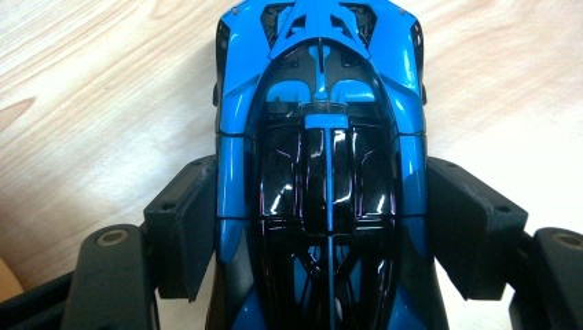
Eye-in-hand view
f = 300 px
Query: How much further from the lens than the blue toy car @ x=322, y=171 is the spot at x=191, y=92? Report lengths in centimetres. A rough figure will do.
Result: Something like 6 centimeters.
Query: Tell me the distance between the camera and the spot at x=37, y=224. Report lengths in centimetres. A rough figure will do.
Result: Close to 13 centimeters.
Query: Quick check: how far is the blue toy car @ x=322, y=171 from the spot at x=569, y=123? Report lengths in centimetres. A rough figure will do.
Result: My estimate is 13 centimeters.
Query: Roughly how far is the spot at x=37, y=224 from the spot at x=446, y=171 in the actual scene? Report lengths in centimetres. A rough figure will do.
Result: Looks like 16 centimeters.
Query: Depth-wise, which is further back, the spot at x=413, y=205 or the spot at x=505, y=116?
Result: The more distant is the spot at x=505, y=116.
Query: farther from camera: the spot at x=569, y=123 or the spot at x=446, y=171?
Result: the spot at x=569, y=123
